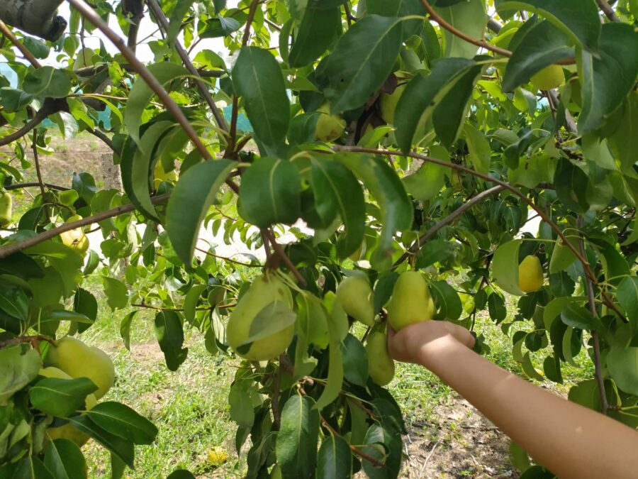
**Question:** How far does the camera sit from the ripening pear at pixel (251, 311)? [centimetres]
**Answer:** 77.9 cm

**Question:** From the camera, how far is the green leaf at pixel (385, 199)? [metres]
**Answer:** 0.654 m

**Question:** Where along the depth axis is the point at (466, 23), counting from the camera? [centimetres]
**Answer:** 80.8 cm

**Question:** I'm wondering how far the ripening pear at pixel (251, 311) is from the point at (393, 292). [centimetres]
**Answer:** 35.1 cm

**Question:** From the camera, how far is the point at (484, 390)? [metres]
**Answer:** 0.921 m

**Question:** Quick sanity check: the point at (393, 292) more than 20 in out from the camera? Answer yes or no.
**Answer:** Yes

